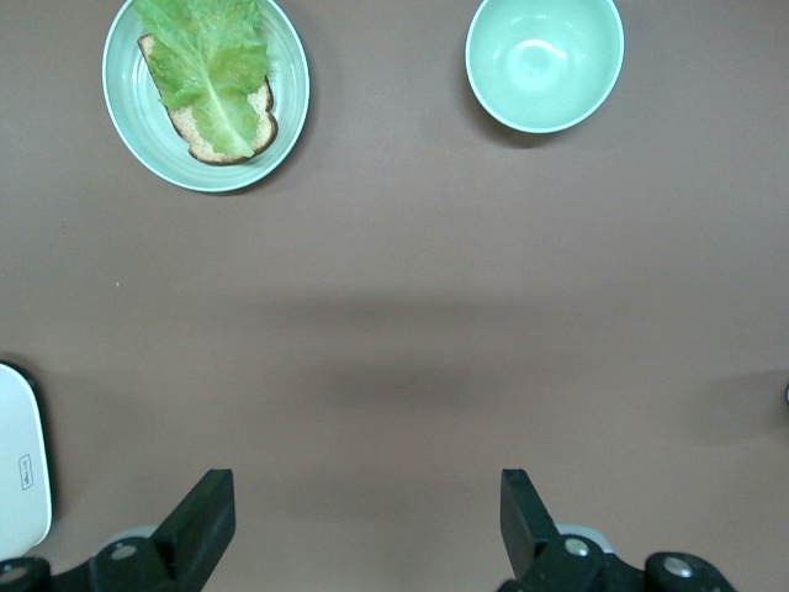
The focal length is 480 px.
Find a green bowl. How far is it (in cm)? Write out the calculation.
Position in the image: (543, 63)
Edges: (465, 67), (621, 67)
Span in the image = 621 - 465 = 156 px
Physical span ≈ 13.4 cm
Distance from the camera = focal length · physical span / span in the image = 480 · 13.4 / 156 = 41.2 cm
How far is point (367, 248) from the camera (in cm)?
49.9
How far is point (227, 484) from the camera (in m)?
0.148
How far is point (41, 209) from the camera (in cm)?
50.3
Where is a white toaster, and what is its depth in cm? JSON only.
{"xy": [19, 474], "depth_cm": 51.2}
